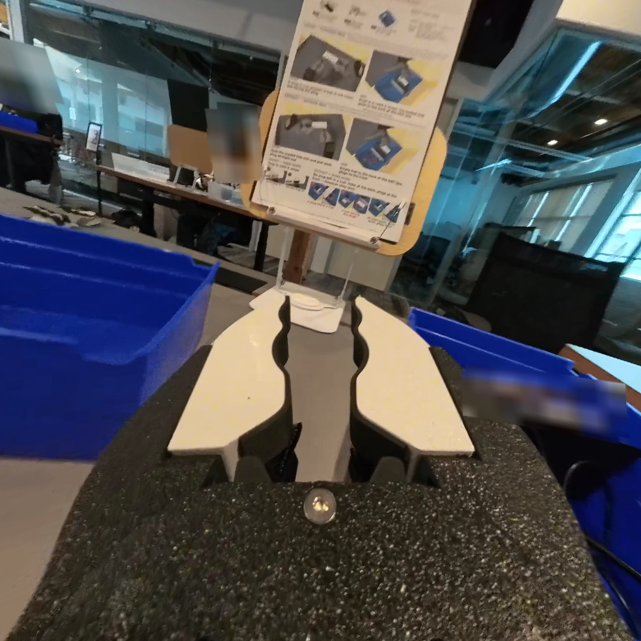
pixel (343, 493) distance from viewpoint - 5 cm.
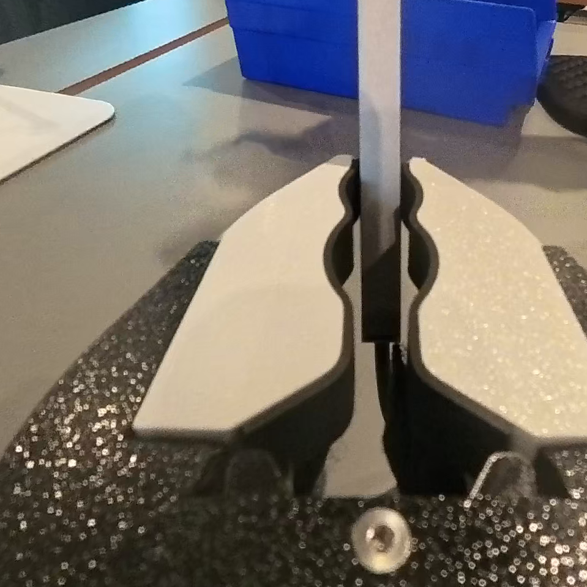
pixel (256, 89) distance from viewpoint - 46 cm.
